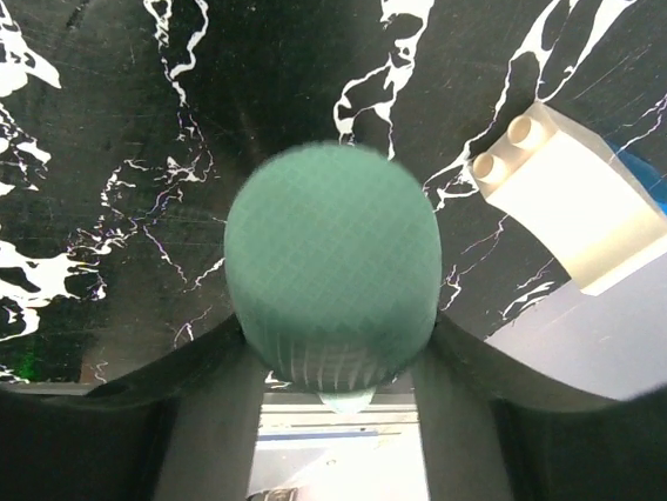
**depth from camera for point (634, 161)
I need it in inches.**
It's 6.7 in away.

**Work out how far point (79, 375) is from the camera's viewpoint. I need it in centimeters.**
Roughly 23.1 cm.

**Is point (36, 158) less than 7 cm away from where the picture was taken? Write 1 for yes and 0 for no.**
0

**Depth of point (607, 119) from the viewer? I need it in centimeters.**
15.6 cm or so.

